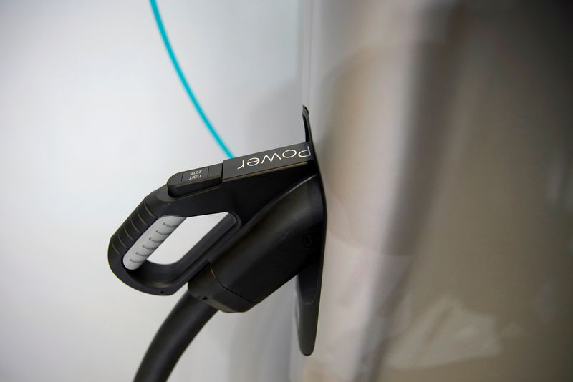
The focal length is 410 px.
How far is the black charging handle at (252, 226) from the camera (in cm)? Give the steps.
Edges: (305, 107), (306, 356)
True span ≈ 17.9 cm
Apparent span = sqrt((306 - 305)^2 + (356 - 107)^2) = 249 px
Distance from the camera = focal length * true span / apparent span = 410 * 17.9 / 249 = 29.5 cm
